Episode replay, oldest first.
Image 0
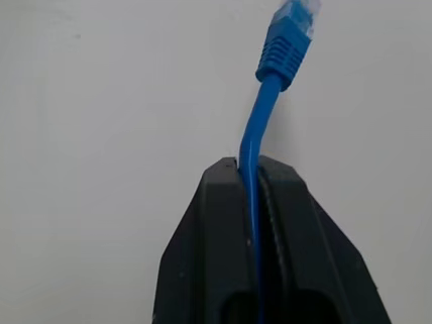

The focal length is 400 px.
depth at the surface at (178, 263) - 6.8 centimeters
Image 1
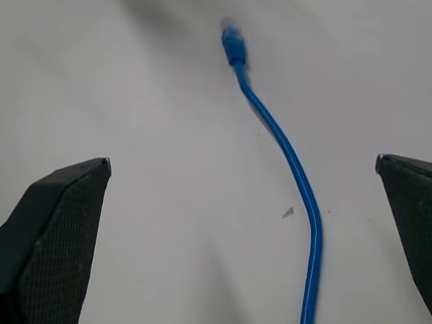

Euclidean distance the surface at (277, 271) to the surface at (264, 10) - 17.1 centimeters
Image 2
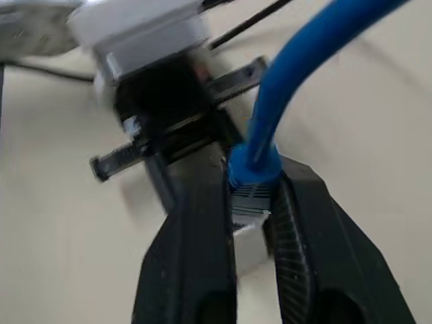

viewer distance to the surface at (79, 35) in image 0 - 15.9 centimeters
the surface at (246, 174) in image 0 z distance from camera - 8.4 centimeters
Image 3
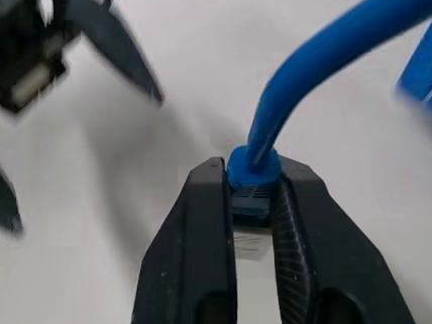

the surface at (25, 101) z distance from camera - 17.8 centimeters
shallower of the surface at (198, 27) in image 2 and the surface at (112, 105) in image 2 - the surface at (198, 27) in image 2
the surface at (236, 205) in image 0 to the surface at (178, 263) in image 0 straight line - 1.4 centimeters
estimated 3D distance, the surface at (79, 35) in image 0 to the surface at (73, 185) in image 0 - 6.6 centimeters
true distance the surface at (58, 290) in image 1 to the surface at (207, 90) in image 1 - 17.5 centimeters
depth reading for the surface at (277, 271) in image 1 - 17.5 centimeters
